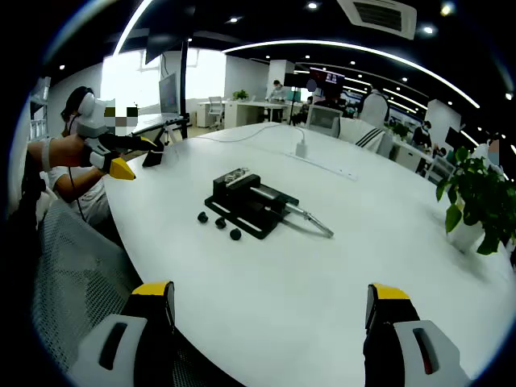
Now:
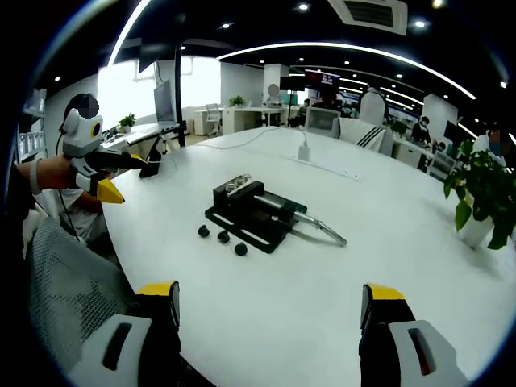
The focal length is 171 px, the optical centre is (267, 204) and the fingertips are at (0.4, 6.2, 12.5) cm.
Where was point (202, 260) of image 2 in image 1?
[200, 245]
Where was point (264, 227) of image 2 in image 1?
[258, 216]
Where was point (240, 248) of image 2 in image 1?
[235, 233]
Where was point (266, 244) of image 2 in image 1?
[258, 231]
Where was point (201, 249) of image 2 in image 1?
[200, 234]
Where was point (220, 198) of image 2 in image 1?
[219, 188]
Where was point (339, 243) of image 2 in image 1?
[326, 234]
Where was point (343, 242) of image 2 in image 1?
[329, 233]
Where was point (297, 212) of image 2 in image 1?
[289, 204]
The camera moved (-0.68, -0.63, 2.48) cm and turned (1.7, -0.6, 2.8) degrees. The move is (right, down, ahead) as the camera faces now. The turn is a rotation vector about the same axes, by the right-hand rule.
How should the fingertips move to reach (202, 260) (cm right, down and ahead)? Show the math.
Match in image 1: (200, 245)
Lens distortion: small
Without the rotation = (200, 245) rotated by (-1.7, 0.6, -2.8) degrees = (204, 253)
Parallax in y = 253 − 260 = -7 px, too small to triangulate
Estimated depth ≈ 22.4 cm
Right of the camera ≈ -9.2 cm
Down from the camera ≈ 8.0 cm
Offset = (right, down, depth) − fingertips = (-9.2, 8.0, 22.4) − (0.4, 6.2, 12.5) = (-9.6, 1.8, 9.9) cm
Would the fingertips close on that exact spot? no
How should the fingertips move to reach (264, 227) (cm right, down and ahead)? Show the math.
Match in image 1: (258, 216)
Lens distortion: small
Without the rotation = (258, 216) rotated by (-1.7, 0.6, -2.8) degrees = (260, 221)
Parallax in y = 221 − 227 = -6 px, too small to triangulate
Estimated depth ≈ 26.5 cm
Right of the camera = (x − centre x) × depth / focal length = (264 − 267) × 26.5 / 171 = -0.5 cm
Down from the camera = (y − centre y) × depth / focal length = (227 − 204) × 26.5 / 171 = 3.6 cm
Offset = (right, down, depth) − fingertips = (-0.5, 3.6, 26.5) − (0.4, 6.2, 12.5) = (-0.9, -2.6, 14.0) cm
Would the fingertips close on that exact spot? no
